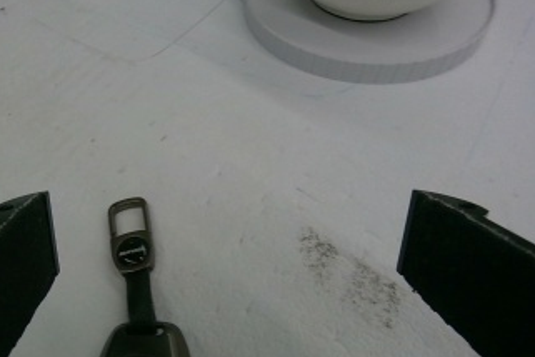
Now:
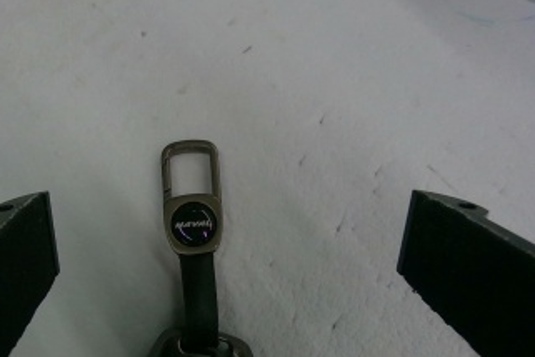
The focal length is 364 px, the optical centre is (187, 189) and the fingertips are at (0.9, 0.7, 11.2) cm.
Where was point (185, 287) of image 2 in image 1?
[128, 297]
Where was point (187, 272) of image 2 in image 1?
[130, 284]
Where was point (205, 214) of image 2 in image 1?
[140, 243]
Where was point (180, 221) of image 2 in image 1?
[123, 250]
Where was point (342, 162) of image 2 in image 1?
[237, 196]
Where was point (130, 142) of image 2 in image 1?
[86, 208]
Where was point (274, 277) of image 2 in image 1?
[198, 282]
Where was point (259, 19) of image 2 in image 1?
[170, 118]
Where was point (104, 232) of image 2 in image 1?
[69, 272]
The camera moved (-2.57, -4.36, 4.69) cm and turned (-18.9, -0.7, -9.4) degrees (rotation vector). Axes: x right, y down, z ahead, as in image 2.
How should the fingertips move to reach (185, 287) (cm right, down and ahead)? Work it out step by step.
Match in image 1: (128, 297)
Lens distortion: small
Without the rotation = (128, 297) rotated by (18.9, 0.7, 9.4) degrees = (128, 164)
Shift in y = 164 − 287 = -123 px
Pixels from centre = 164 − 189 = -25 px
Depth = (focal length × move down − pixels from centre × move ahead) / shift = (364 × (-4.36) − (-25) × 4.69) / (-123) = (-1587.04 − (-117.25)) / (-123) = -1469.79 / (-123) = 11.9 cm
Right of the camera = (x − centre x) × depth / focal length = (185 − 187) × 11.9 / 364 = -0.1 cm
Down from the camera = (y − centre y) × depth / focal length = (287 − 189) × 11.9 / 364 = 3.2 cm
From the fingertips = (right, down, depth) − fingertips = (-0.1, 3.2, 11.9) − (0.9, 0.7, 11.2) = (-1.0, 2.5, 0.7) cm
Would closing now pinch that exact spot? no
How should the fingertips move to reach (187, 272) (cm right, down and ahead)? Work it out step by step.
Match in image 1: (130, 284)
Lens distortion: small
Without the rotation = (130, 284) rotated by (18.9, 0.7, 9.4) degrees = (131, 152)
Shift in y = 152 − 272 = -120 px
Pixels from centre = 152 − 189 = -37 px
Depth = (focal length × move down − pixels from centre × move ahead) / shift = (364 × (-4.36) − (-37) × 4.69) / (-120) = (-1587.04 − (-173.53)) / (-120) = -1413.51 / (-120) = 11.8 cm
Right of the camera = (x − centre x) × depth / focal length = (187 − 187) × 11.8 / 364 = 0.0 cm
Down from the camera = (y − centre y) × depth / focal length = (272 − 189) × 11.8 / 364 = 2.7 cm
From the fingertips = (right, down, depth) − fingertips = (0.0, 2.7, 11.8) − (0.9, 0.7, 11.2) = (-0.9, 2.0, 0.6) cm
Would closing now pinch that exact spot? no
